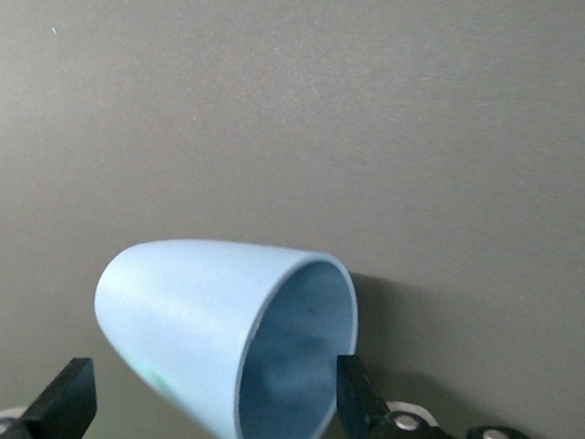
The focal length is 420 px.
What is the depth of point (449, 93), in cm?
15.9
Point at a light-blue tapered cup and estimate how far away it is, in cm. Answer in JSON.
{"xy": [236, 330], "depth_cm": 12.2}
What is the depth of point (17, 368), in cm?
36.4
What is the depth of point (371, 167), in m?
0.177
